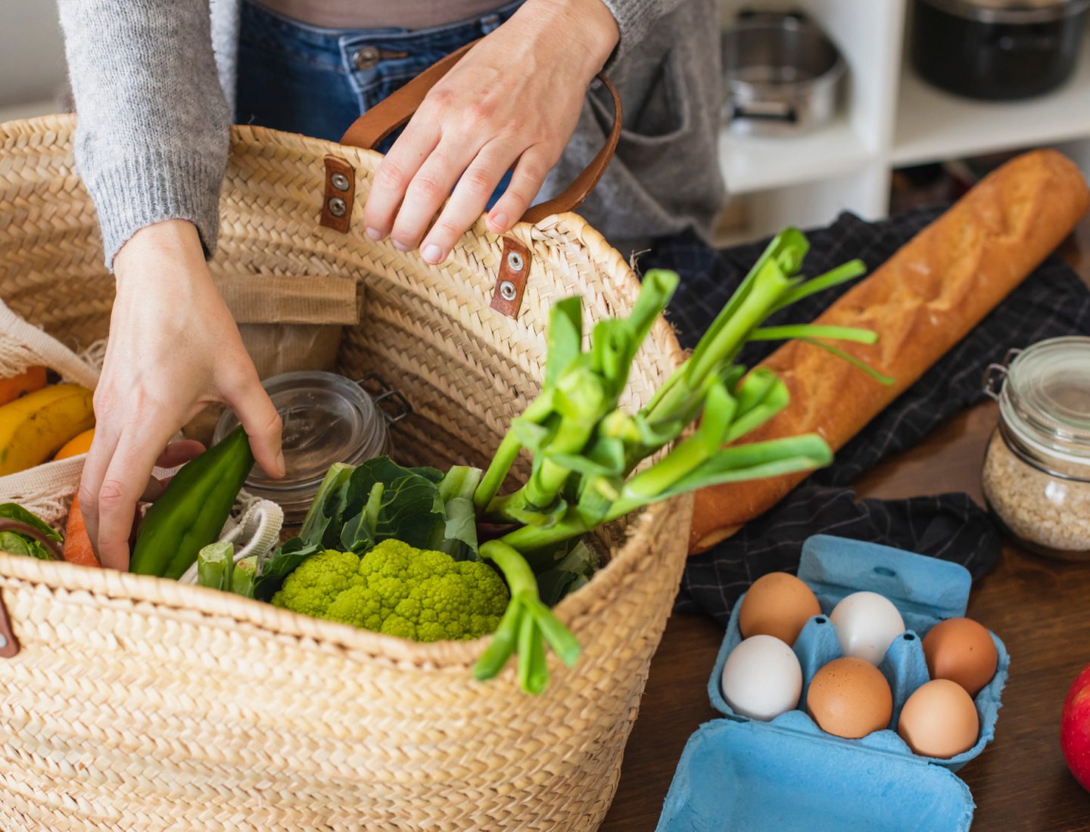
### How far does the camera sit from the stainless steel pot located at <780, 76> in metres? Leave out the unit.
2.186

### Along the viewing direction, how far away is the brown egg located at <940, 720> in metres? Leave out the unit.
0.933

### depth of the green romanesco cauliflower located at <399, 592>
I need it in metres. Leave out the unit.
0.884

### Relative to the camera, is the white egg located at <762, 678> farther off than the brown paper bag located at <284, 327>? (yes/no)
No

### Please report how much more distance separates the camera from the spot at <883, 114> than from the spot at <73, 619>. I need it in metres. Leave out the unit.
1.138

